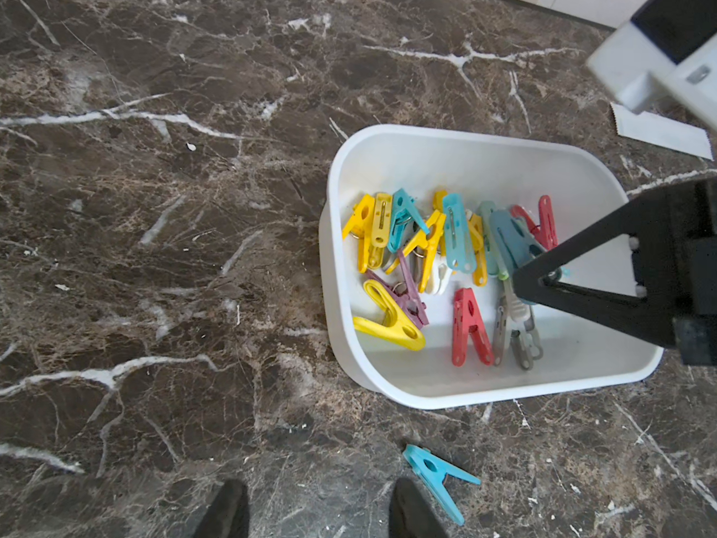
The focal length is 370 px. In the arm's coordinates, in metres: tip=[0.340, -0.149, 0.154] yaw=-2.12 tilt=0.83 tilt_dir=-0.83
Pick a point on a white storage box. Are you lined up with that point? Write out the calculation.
White storage box: at (504, 170)
Going straight down, the gripper lands at: (249, 456)
Gap right in the image ≈ 0.181 m
Gap up in the image ≈ 0.192 m
Image right, in the arm's axes = (cos(yaw), sin(yaw)) = (cos(-2.12), sin(-2.12)) = (-0.522, -0.853)
Image up, in the arm's axes = (-sin(yaw), cos(yaw)) = (0.853, -0.522)
Move = gap right × image right + gap up × image up = 0.181 × (-0.522, -0.853) + 0.192 × (0.853, -0.522) = (0.069, -0.255) m
Target = tip + move = (0.340, -0.149) + (0.069, -0.255) = (0.409, -0.404) m
Length of the move = √(0.069² + (-0.255)²) = 0.264 m
Lined up (within 0.02 m)? 0.264 ≥ 0.02, so no
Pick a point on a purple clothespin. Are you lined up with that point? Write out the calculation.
Purple clothespin: at (408, 301)
Going straight down, the gripper lands at: (249, 456)
Gap right in the image ≈ 0.106 m
Gap up in the image ≈ 0.095 m
Image right, in the arm's axes = (cos(yaw), sin(yaw)) = (cos(-2.12), sin(-2.12)) = (-0.522, -0.853)
Image up, in the arm's axes = (-sin(yaw), cos(yaw)) = (0.853, -0.522)
Move = gap right × image right + gap up × image up = 0.106 × (-0.522, -0.853) + 0.095 × (0.853, -0.522) = (0.026, -0.140) m
Target = tip + move = (0.340, -0.149) + (0.026, -0.140) = (0.366, -0.289) m
Length of the move = √(0.026² + (-0.140)²) = 0.142 m
Lined up (within 0.02 m)? 0.142 ≥ 0.02, so no
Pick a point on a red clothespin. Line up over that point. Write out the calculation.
Red clothespin: at (467, 327)
Going straight down, the gripper lands at: (249, 456)
Gap right in the image ≈ 0.152 m
Gap up in the image ≈ 0.080 m
Image right, in the arm's axes = (cos(yaw), sin(yaw)) = (cos(-2.12), sin(-2.12)) = (-0.522, -0.853)
Image up, in the arm's axes = (-sin(yaw), cos(yaw)) = (0.853, -0.522)
Move = gap right × image right + gap up × image up = 0.152 × (-0.522, -0.853) + 0.080 × (0.853, -0.522) = (-0.011, -0.171) m
Target = tip + move = (0.340, -0.149) + (-0.011, -0.171) = (0.329, -0.320) m
Length of the move = √((-0.011)² + (-0.171)²) = 0.171 m
Already lined up (within 0.02 m)? 0.171 ≥ 0.02, so no
